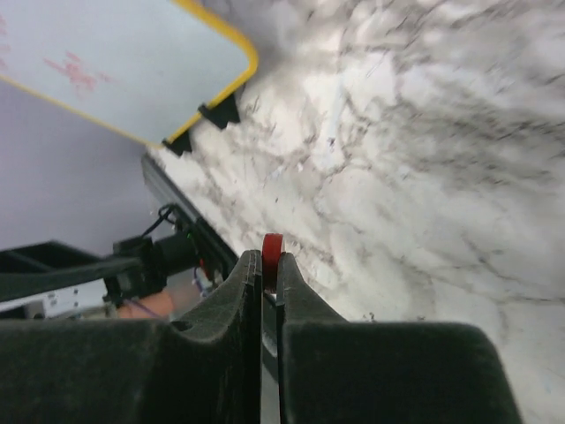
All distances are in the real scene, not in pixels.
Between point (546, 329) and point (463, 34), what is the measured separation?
143 mm

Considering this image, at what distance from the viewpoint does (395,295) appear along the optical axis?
23.9 cm

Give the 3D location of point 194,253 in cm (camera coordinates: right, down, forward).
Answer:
(-14.4, 6.2, 54.9)

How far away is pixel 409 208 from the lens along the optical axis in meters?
0.207

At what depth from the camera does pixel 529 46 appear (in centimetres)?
13.6

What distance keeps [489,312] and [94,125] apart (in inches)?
27.97

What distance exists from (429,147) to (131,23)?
0.218 metres

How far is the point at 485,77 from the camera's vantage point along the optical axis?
15.2 cm

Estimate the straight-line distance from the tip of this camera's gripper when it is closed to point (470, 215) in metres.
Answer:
0.106

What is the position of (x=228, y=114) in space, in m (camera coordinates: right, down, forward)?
(-0.055, -0.097, 0.335)

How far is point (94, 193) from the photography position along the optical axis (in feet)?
2.374

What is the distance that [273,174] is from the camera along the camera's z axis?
12.74 inches

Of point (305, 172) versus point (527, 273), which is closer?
point (527, 273)

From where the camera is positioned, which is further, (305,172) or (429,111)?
(305,172)

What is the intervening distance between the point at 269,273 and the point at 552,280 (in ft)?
0.417

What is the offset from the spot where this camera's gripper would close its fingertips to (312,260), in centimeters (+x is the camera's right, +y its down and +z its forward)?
(3.1, 2.1, 16.2)

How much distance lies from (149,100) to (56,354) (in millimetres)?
373

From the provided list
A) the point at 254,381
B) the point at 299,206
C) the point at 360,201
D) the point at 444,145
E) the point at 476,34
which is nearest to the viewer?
the point at 254,381

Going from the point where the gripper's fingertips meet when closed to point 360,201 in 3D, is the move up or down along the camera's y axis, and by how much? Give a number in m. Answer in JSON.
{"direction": "up", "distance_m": 0.028}

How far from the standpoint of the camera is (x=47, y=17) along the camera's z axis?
26.6 centimetres

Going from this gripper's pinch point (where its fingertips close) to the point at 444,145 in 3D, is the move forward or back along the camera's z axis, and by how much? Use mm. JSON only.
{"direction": "forward", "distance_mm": 28}

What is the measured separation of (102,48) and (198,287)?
0.457 m

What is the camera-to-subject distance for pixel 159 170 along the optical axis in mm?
666

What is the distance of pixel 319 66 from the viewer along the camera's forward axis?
0.769ft

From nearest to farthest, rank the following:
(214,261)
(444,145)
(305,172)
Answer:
(444,145), (305,172), (214,261)

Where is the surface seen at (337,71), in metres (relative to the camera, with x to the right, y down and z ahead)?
(0.034, -0.092, 0.221)

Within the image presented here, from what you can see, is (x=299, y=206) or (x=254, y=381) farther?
(x=299, y=206)
